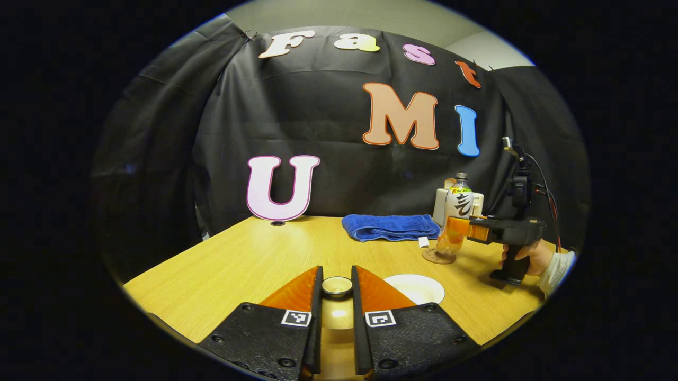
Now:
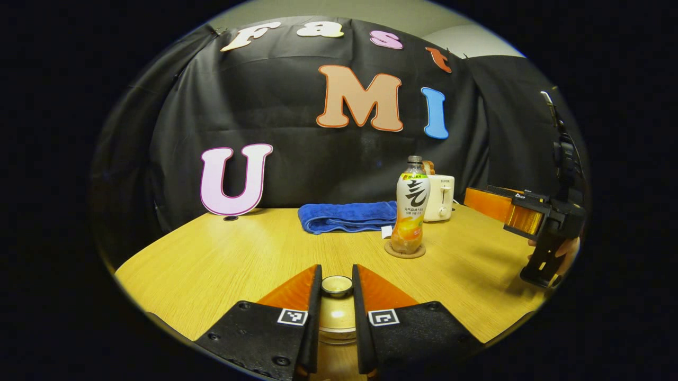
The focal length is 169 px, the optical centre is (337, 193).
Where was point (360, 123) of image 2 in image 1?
[401, 141]
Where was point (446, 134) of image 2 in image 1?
[477, 152]
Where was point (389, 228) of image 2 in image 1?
[425, 239]
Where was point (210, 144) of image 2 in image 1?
[256, 151]
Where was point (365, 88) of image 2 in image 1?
[405, 106]
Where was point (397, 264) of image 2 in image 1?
[436, 270]
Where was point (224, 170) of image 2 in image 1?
[272, 177]
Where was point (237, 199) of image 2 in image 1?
[284, 206]
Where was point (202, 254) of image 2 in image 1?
[257, 256]
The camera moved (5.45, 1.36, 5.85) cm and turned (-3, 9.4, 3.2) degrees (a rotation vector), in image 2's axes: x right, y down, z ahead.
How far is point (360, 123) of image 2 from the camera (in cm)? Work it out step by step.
Same point in image 1: (401, 141)
Lens distortion: too large to triangulate
Estimated depth ≈ 58.9 cm
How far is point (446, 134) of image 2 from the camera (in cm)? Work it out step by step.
Same point in image 1: (477, 152)
Lens distortion: too large to triangulate
Estimated depth ≈ 64.5 cm
